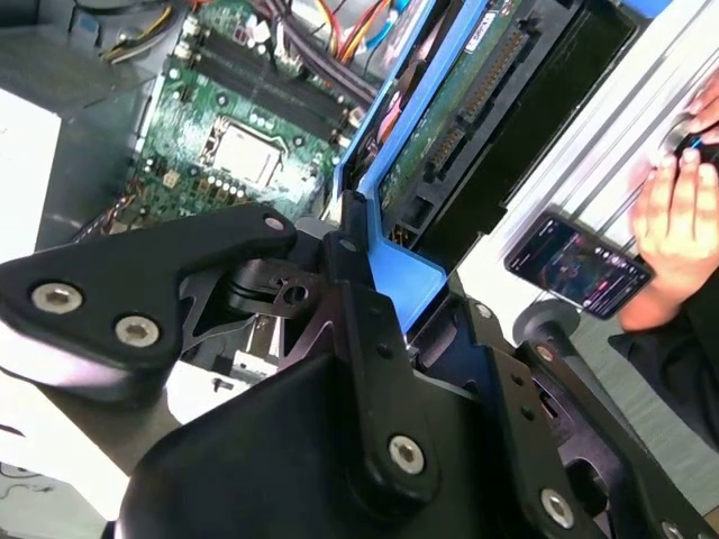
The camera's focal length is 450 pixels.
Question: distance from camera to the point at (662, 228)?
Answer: It's 17.3 in away.

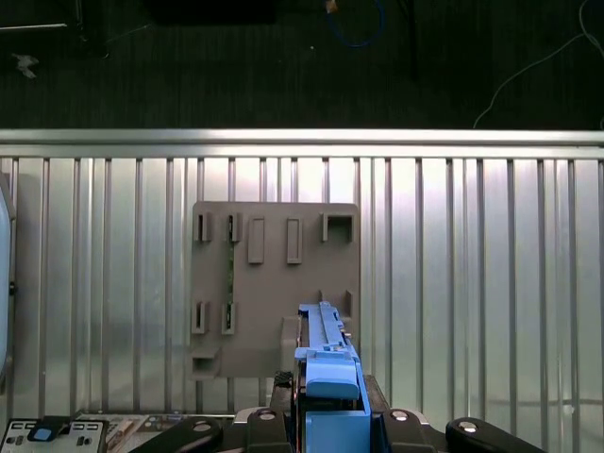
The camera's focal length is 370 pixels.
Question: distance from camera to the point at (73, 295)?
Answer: It's 18.4 in away.

